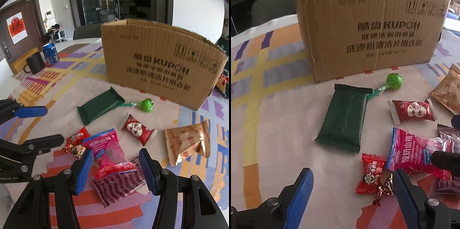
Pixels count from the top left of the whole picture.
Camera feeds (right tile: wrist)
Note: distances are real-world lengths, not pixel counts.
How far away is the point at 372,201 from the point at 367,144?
0.067 meters

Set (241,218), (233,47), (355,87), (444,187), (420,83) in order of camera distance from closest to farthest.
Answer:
(241,218) → (444,187) → (355,87) → (420,83) → (233,47)

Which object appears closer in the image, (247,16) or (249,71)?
(249,71)

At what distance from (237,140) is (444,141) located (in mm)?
273

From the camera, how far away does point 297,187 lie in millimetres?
86

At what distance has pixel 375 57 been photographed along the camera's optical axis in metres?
0.239

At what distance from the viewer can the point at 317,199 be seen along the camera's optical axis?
0.146 metres

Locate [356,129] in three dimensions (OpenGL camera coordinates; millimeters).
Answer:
(13, -17, -184)

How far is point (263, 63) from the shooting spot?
0.309 metres

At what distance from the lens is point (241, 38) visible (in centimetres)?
45.7

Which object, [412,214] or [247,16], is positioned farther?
[247,16]

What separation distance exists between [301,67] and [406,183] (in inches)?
10.29

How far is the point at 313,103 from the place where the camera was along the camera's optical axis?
0.224 meters

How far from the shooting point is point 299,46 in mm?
336

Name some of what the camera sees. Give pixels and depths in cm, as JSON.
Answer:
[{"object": "open carton", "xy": [370, 25], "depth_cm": 18.9}, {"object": "small red candy", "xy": [370, 173], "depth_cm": 14.8}, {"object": "green bar", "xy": [345, 118], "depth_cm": 19.3}]

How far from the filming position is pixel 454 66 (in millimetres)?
222

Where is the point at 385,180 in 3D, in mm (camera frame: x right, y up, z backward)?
(40, -65, -146)

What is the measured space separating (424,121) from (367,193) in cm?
12.2
